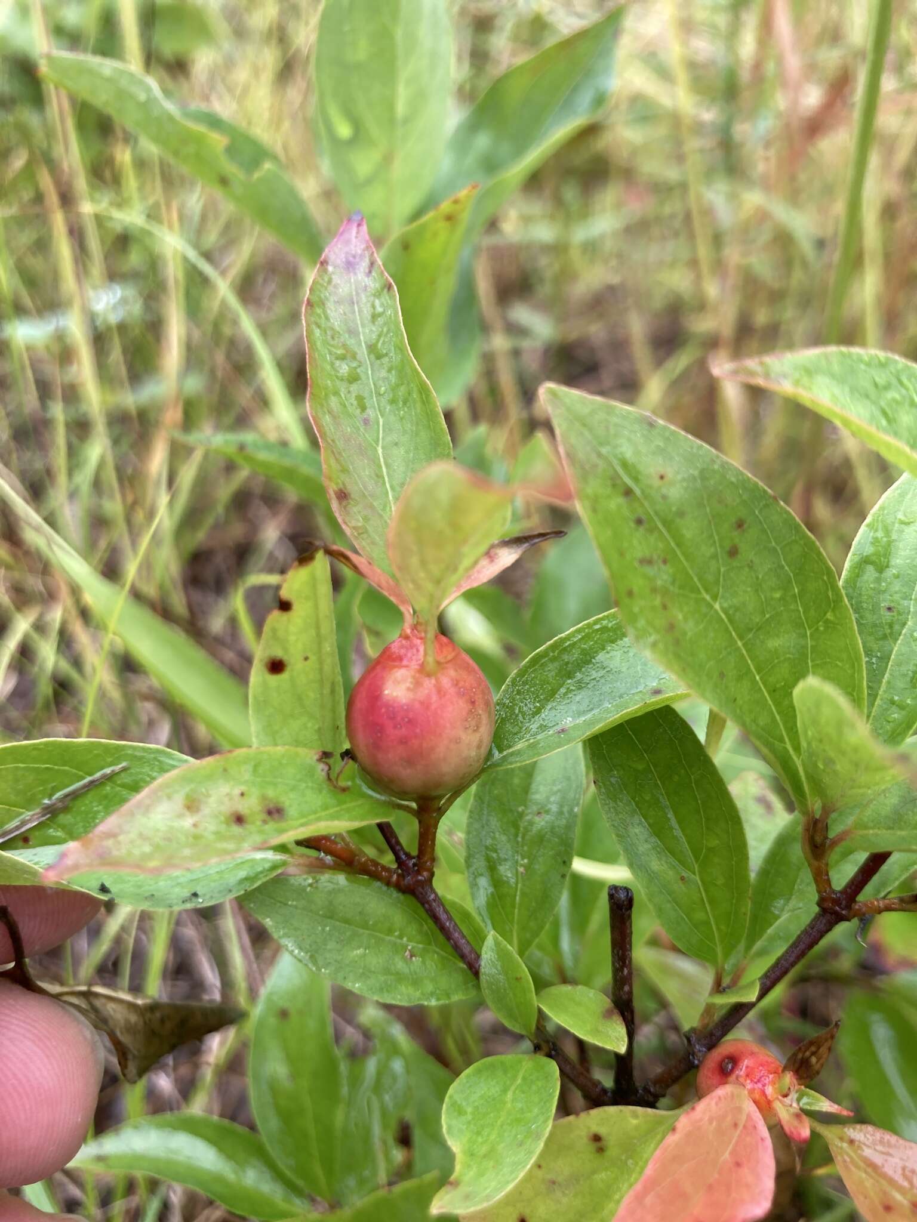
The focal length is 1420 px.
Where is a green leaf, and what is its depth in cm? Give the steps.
Position in the image: (710, 570)
Edges: (560, 386), (809, 797)
Size in the image = √((809 - 560)² + (797 - 386)²) = 481 px
True size ≈ 4.3 cm
Depth = focal length × true size / size in the image = 1420 × 4.3 / 481 = 12.7 cm
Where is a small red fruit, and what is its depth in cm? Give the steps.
Position in the image: (421, 719)
Edges: (418, 797), (422, 633)
Size in the image = √((422 - 418)² + (797 - 633)²) = 164 px
True size ≈ 1.5 cm
Depth = focal length × true size / size in the image = 1420 × 1.5 / 164 = 13.0 cm
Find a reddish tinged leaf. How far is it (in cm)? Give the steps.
Position in the image: (365, 391)
Edges: (345, 222), (387, 570)
Size in the image = √((387 - 345)² + (570 - 222)²) = 351 px
True size ≈ 3.3 cm
Depth = focal length × true size / size in the image = 1420 × 3.3 / 351 = 13.4 cm
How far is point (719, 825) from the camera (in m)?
0.147
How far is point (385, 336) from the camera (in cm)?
13.5
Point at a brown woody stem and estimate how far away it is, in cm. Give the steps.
Position in the image: (472, 956)
Edges: (377, 824), (597, 1102)
Size in the image = √((597 - 377)² + (1102 - 824)²) = 355 px
True size ≈ 3.6 cm
Depth = focal length × true size / size in the image = 1420 × 3.6 / 355 = 14.4 cm
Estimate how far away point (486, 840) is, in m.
0.159
